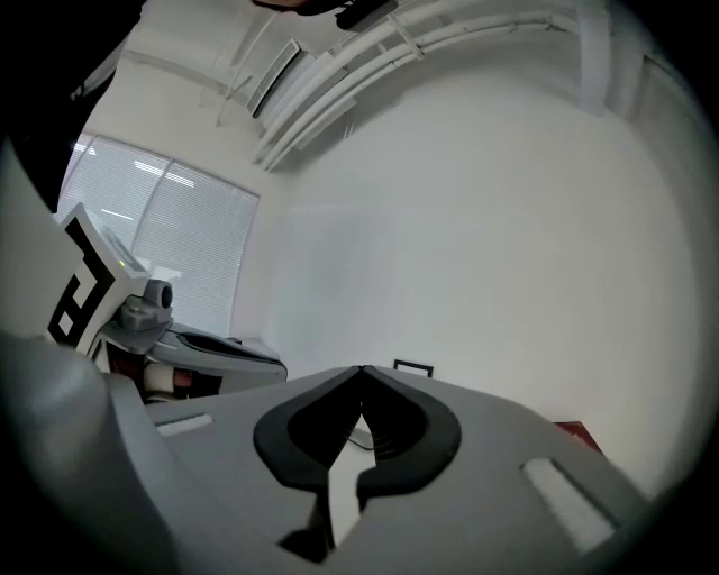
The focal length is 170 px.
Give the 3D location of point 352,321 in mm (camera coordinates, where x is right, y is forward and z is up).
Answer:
(-47, 843, -195)

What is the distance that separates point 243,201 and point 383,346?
211.3 cm

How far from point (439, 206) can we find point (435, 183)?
131 millimetres

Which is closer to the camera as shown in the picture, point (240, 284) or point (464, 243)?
point (464, 243)

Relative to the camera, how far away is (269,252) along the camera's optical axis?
6.040 ft

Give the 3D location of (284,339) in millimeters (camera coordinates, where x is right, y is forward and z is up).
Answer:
(-619, 1264, -457)

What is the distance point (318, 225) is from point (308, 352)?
918 mm

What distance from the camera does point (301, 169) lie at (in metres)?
1.851

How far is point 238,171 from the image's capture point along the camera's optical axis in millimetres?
1518

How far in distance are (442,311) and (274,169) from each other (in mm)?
2521

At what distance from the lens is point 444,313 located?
1.871 ft

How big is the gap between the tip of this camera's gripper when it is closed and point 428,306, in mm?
571

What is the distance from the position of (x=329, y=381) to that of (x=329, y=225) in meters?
1.168

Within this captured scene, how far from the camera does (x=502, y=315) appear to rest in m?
0.443

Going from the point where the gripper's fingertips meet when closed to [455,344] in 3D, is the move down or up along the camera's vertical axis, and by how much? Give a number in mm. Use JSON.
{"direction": "down", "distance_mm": 157}

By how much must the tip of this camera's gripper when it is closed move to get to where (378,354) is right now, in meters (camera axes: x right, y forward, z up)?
(0.080, 0.604, -0.260)

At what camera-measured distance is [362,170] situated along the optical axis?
1.036 metres

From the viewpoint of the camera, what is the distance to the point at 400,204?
783 mm

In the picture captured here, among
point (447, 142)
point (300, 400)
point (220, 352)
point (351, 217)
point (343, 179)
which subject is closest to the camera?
point (300, 400)

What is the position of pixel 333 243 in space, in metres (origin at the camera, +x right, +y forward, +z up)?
(-0.184, 1.071, 0.260)

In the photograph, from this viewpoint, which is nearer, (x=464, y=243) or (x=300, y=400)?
(x=300, y=400)

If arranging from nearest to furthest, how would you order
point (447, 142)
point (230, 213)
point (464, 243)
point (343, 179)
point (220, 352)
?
point (220, 352) → point (464, 243) → point (447, 142) → point (343, 179) → point (230, 213)

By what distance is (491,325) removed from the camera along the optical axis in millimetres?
461

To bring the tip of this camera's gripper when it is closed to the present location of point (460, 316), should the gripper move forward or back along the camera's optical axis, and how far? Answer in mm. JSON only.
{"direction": "forward", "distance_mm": 426}

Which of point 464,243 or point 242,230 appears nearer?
point 464,243

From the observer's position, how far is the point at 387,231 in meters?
0.806

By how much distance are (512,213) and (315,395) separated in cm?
74.3
